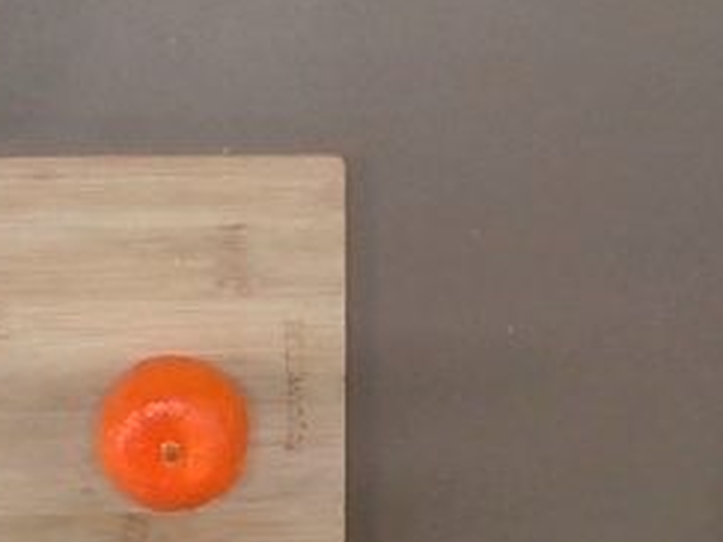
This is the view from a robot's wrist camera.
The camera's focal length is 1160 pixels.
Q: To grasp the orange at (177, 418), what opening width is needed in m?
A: 0.070
